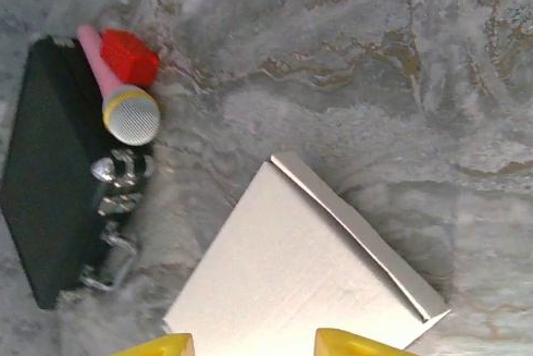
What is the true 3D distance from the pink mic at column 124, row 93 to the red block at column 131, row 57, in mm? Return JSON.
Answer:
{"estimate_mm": 35}
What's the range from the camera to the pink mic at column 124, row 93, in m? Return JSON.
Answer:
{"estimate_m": 0.390}
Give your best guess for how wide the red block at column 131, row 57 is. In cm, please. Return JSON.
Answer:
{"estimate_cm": 4.0}
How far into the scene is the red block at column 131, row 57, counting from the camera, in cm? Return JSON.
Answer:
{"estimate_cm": 39.3}
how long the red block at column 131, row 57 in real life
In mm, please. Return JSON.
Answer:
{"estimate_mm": 72}
